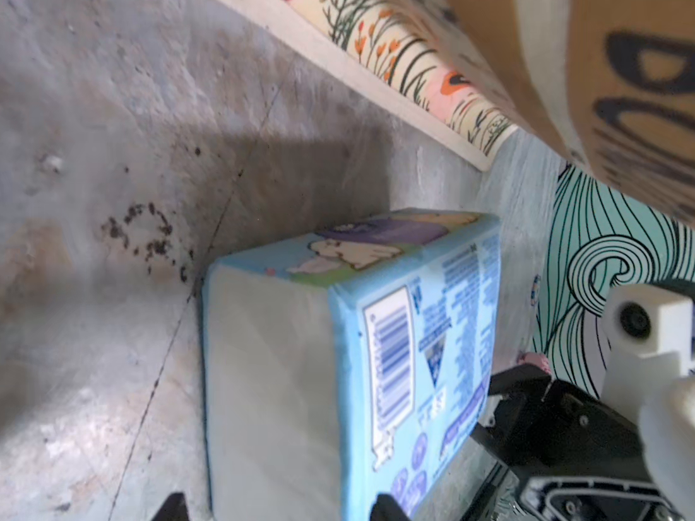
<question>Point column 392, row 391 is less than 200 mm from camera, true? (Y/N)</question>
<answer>Y</answer>
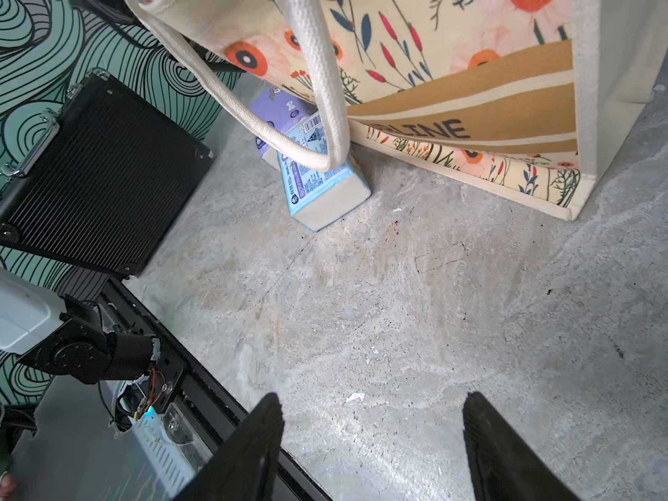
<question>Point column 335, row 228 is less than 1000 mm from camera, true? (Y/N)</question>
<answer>Y</answer>
